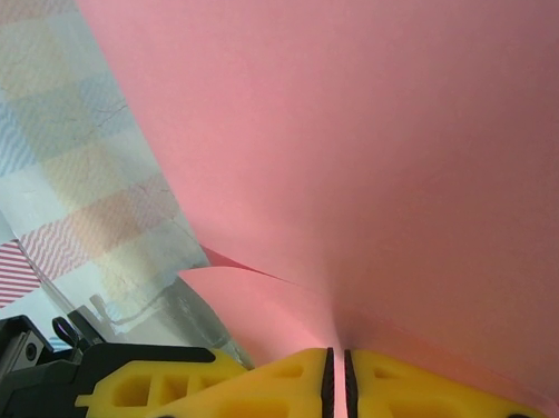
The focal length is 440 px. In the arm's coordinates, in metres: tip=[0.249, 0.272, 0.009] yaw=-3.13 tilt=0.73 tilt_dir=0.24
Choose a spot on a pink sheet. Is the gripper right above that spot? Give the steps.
Pink sheet: pixel (434, 131)
Going straight down, the gripper lands at: (351, 359)
Error right in the image ≈ 0.014 m
Error up in the image ≈ 0.058 m
Image right, in the arm's axes = (cos(yaw), sin(yaw)) = (cos(-3.13), sin(-3.13)) = (-1.000, -0.012)
Image up, in the arm's axes = (-sin(yaw), cos(yaw)) = (0.012, -1.000)
Move = error right × image right + error up × image up = 0.014 × (-1.000, -0.012) + 0.058 × (0.012, -1.000) = (-0.013, -0.058) m
New position = tip + move = (0.249, 0.272) + (-0.013, -0.058) = (0.236, 0.214) m
Length of the move = √((-0.013)² + (-0.058)²) = 0.059 m
Lined up (within 0.02 m)? 0.059 ≥ 0.02, so no
